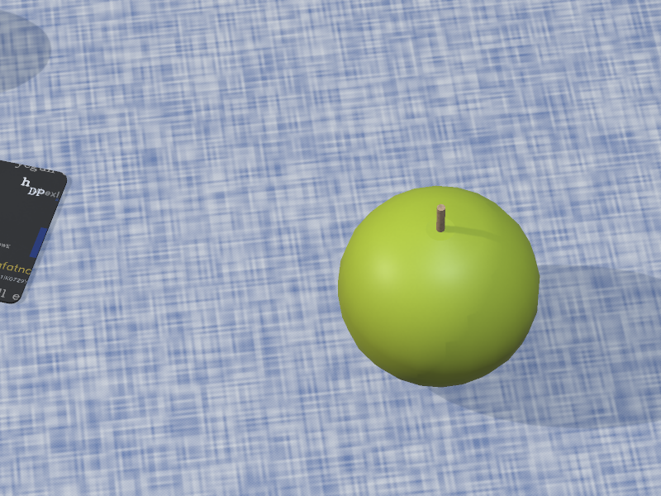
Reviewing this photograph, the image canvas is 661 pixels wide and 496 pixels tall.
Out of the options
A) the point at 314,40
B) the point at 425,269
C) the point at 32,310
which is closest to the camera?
the point at 425,269

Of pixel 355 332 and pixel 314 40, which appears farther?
pixel 314 40

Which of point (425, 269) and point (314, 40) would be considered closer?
point (425, 269)

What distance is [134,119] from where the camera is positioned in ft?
3.234

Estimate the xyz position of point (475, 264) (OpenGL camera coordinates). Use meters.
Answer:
(0.042, -0.005, -0.881)

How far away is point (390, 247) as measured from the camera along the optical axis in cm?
88.5

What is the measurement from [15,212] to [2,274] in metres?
0.025

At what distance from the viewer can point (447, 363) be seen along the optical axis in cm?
88.7

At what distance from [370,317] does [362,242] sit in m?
0.023

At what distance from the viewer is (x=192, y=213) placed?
0.961 m

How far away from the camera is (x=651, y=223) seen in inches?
37.68

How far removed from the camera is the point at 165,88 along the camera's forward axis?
3.260 feet

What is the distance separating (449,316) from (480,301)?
0.033 ft

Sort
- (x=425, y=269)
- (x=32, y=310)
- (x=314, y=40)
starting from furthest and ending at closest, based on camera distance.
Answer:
(x=314, y=40), (x=32, y=310), (x=425, y=269)

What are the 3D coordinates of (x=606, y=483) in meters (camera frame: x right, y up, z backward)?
(0.082, -0.070, -0.897)

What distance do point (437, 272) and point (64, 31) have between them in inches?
7.69

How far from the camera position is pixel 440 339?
34.69 inches

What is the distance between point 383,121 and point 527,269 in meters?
0.111

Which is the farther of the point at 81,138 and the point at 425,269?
the point at 81,138

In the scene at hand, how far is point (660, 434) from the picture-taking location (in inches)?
35.73

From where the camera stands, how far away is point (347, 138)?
0.980 m

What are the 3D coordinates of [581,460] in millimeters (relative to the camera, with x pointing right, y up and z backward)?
(75, -64, -902)

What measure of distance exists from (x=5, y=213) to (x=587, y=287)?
0.187m
